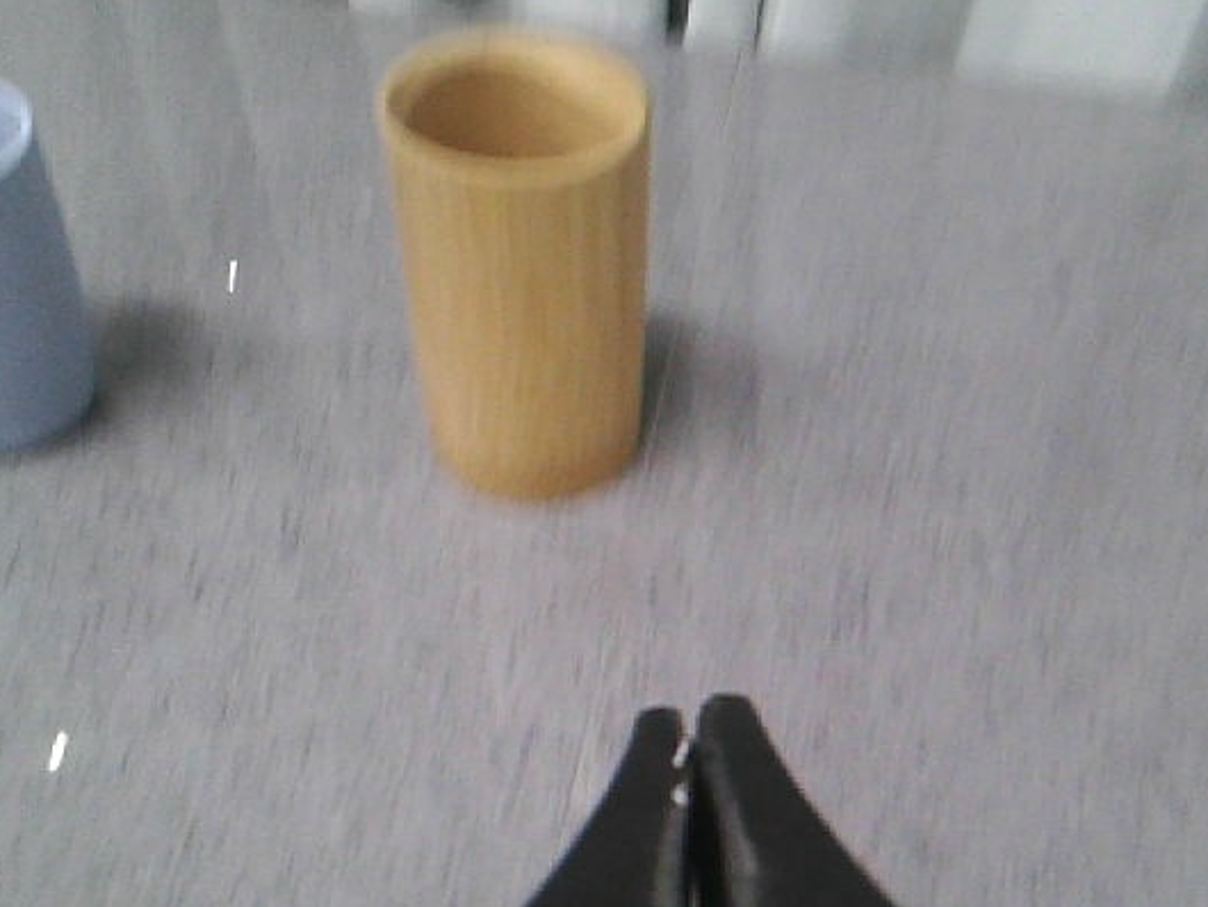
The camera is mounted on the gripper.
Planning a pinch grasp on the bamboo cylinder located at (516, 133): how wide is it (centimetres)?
7.4
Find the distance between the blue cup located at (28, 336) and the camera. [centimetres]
37.0
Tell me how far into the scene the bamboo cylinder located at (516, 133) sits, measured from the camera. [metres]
0.375
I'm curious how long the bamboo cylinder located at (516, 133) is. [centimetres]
15.2
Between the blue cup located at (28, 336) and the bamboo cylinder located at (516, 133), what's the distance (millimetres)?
173
